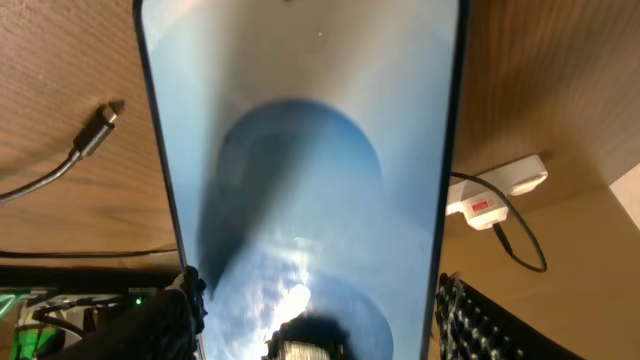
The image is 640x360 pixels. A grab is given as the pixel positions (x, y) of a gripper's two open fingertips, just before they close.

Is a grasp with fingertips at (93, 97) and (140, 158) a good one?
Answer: No

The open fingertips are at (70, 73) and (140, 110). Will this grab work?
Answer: No

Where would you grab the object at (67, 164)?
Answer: [[45, 128], [105, 149]]

